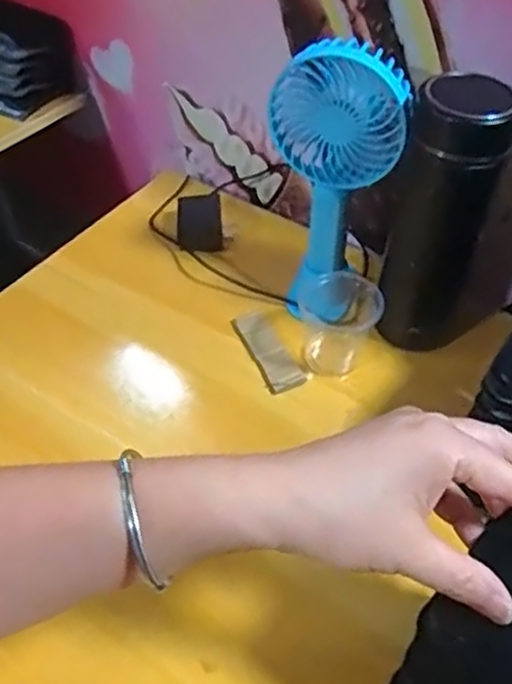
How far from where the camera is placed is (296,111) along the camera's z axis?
0.523 meters

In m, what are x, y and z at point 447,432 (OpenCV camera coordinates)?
(0.078, 0.037, 0.275)

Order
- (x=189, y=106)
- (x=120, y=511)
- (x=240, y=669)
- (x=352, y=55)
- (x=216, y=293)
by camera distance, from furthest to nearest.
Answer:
1. (x=189, y=106)
2. (x=216, y=293)
3. (x=352, y=55)
4. (x=240, y=669)
5. (x=120, y=511)

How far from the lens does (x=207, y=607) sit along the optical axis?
16.57 inches

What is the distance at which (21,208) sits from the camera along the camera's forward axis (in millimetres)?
869

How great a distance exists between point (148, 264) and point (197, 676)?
37.3 cm

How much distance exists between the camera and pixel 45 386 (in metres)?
0.614

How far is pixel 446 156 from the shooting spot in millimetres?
474

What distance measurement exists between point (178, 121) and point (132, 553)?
0.603 m

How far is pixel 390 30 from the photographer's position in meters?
0.561

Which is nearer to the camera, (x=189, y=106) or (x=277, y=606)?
(x=277, y=606)

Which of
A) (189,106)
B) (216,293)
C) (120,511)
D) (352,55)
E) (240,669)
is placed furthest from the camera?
(189,106)

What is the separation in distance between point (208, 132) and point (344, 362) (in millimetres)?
329

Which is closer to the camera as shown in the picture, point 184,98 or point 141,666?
point 141,666

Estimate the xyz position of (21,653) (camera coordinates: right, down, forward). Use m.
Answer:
(-0.141, 0.187, 0.410)

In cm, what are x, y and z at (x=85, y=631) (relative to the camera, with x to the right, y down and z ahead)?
(-10.4, 17.6, 41.5)

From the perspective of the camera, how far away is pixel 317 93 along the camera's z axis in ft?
1.666

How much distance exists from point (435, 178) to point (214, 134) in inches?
12.66

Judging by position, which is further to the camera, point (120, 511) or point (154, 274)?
point (154, 274)

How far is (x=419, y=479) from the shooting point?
27.0cm

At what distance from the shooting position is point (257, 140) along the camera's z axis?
2.324 feet

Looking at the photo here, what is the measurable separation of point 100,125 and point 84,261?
0.832 feet

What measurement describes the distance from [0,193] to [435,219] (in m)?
0.559
